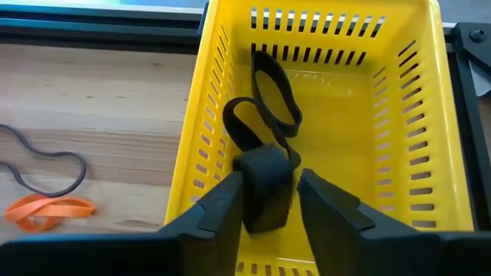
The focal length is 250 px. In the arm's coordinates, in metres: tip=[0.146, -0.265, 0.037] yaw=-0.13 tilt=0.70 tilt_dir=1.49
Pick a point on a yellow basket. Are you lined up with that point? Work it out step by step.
Yellow basket: at (357, 50)
Going straight down, the gripper lands at: (274, 182)
Offset right in the picture ≈ 0.055 m
Offset up in the picture ≈ 0.085 m
Picture right, in the arm's axes = (cos(yaw), sin(yaw)) = (cos(-0.13), sin(-0.13)) = (0.992, -0.130)
Picture up, in the arm's axes = (-sin(yaw), cos(yaw)) = (0.130, 0.992)
Move = offset right × picture right + offset up × picture up = 0.055 × (0.992, -0.130) + 0.085 × (0.130, 0.992) = (0.066, 0.077) m
New position = tip + move = (0.146, -0.265) + (0.066, 0.077) = (0.212, -0.188) m
Distance to move = √(0.066² + 0.077²) = 0.101 m
Lined up (within 0.02 m)? 0.101 ≥ 0.02, so no
